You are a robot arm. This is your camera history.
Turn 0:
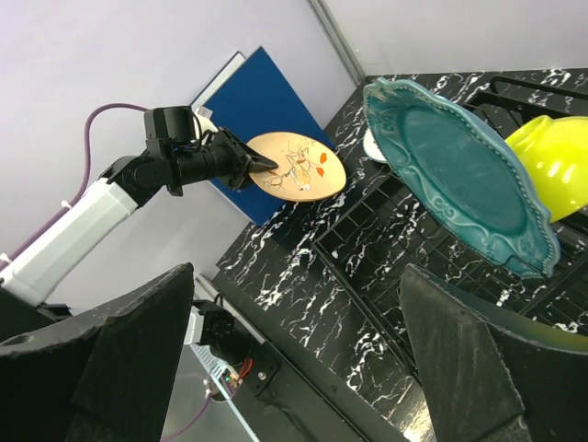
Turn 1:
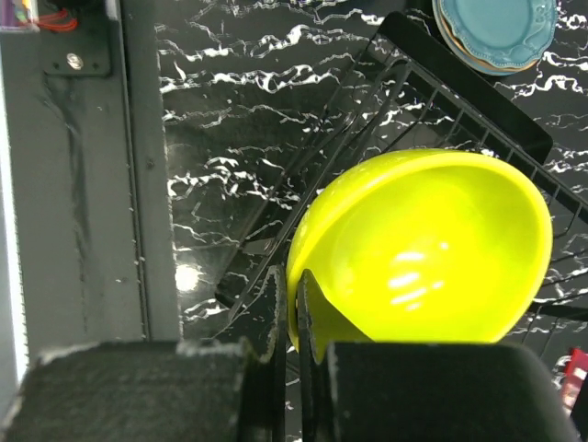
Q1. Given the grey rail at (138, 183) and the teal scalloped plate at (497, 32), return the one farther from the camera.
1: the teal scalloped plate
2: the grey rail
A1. 1

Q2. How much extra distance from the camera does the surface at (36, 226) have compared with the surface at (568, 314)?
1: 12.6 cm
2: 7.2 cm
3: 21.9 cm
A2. 2

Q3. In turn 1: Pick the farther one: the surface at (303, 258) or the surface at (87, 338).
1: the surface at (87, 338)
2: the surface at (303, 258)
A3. 1

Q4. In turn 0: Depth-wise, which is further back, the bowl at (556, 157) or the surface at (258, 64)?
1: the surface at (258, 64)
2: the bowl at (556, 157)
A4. 1

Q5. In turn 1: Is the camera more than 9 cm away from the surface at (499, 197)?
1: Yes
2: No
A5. 1

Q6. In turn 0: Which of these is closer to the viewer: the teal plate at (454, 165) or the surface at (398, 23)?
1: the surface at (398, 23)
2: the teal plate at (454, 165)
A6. 2

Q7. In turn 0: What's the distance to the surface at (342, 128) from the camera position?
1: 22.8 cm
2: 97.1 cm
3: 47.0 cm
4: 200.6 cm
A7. 2

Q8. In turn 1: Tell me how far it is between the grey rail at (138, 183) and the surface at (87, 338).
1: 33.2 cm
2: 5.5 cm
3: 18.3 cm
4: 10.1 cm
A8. 3

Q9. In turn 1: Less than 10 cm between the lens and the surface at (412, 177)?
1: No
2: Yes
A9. 1

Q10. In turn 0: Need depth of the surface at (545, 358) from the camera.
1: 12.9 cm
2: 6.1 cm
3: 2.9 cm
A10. 2

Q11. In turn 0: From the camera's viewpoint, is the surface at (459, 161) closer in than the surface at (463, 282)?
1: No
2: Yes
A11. 2

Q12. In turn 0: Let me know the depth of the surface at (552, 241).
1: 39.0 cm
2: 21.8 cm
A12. 2

